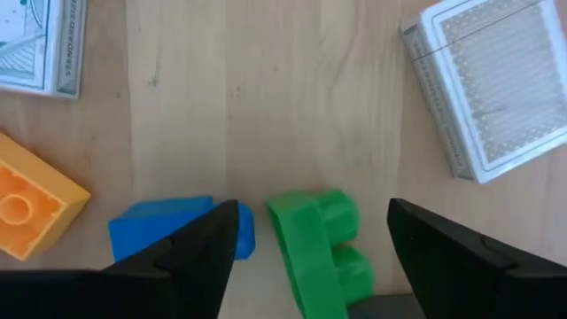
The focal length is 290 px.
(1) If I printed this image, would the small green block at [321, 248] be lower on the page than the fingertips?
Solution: Yes.
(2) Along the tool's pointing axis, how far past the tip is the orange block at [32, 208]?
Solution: Something like 0.9 cm.
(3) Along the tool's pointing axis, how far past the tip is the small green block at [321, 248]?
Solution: Something like 0.9 cm.
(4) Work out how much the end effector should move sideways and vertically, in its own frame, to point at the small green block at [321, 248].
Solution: The gripper should go 0.5 cm to the right and 2.4 cm down.
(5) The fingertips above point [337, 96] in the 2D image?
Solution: No.
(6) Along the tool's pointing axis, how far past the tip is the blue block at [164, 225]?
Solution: Something like 0.5 cm.
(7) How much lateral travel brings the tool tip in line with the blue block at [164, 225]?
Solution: It comes to 6.0 cm to the left.
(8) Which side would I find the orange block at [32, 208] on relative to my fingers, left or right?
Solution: Left, I think.
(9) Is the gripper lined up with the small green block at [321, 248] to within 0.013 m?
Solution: No
